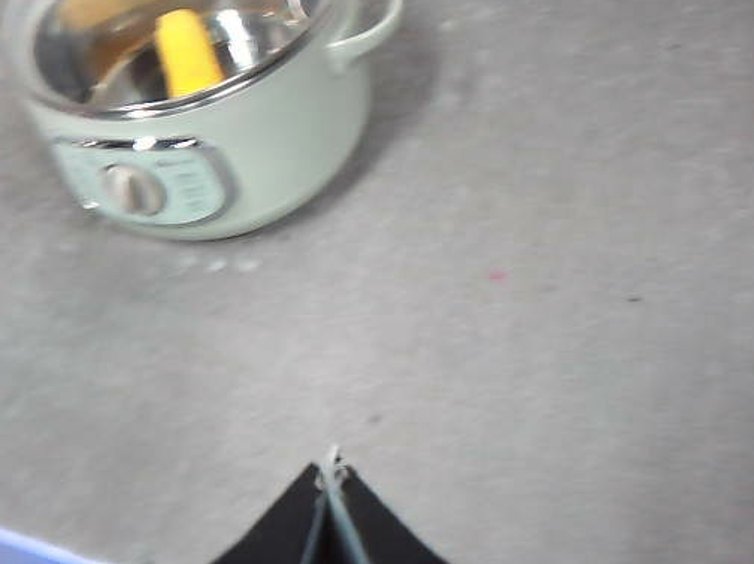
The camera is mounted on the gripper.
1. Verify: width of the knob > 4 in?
No
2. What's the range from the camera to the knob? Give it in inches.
From the viewpoint of this photo, the knob is 16.9 in away.
